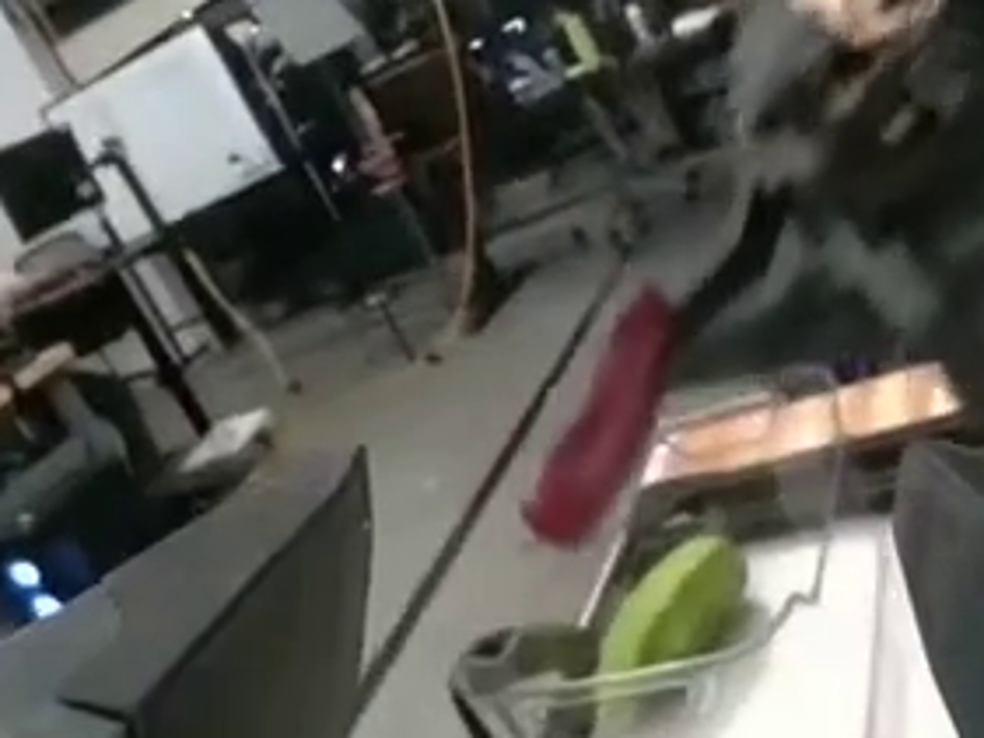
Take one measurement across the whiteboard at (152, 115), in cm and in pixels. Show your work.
True span ≈ 65.7 cm
Endpoints: (124, 64), (202, 204)
Span in pixels = √((202 − 124)² + (204 − 64)²) = 160 px
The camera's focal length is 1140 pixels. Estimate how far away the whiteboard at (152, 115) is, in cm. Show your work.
Depth = focal length × true span / span in pixels = 1140 × 65.7 / 160 = 468.1 cm
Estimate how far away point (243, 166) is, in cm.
467.3
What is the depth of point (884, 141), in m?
0.36
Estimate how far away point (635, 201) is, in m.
4.89
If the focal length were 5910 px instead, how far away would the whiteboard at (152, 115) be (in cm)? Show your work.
Depth = focal length × true span / span in pixels = 5910 × 65.7 / 160 = 2426.8 cm
